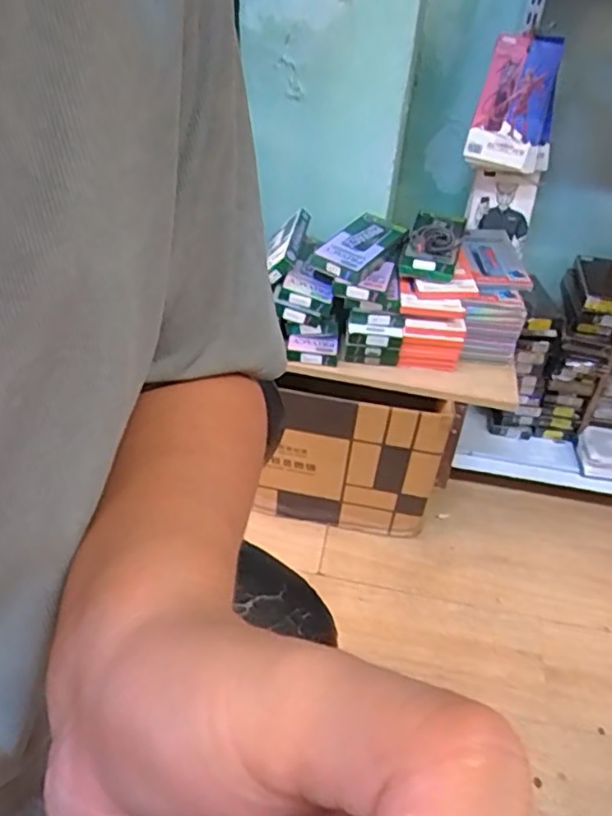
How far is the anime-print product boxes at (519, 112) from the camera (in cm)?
113.5
